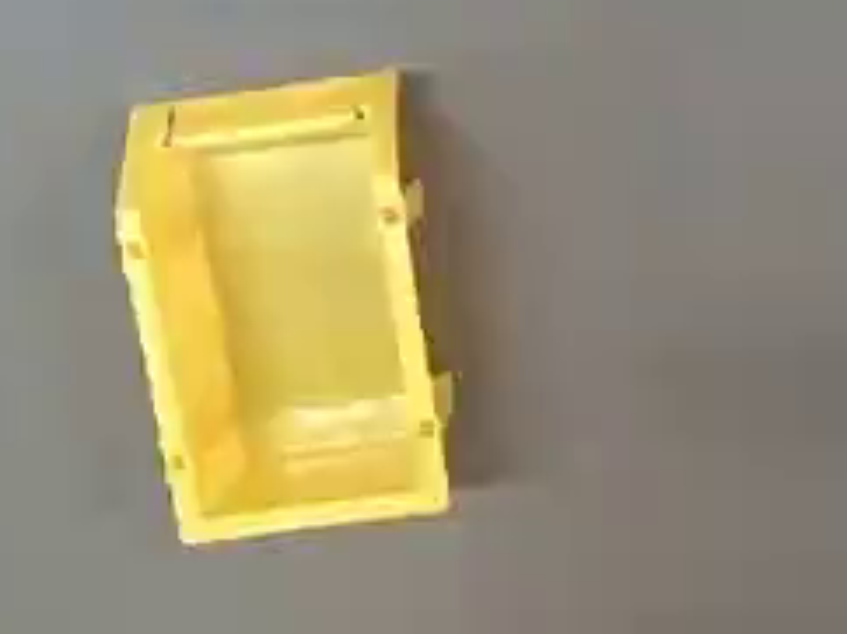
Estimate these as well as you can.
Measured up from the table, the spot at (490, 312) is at 0 inches.
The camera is 24 inches above the table.
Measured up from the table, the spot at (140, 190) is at 2 inches.
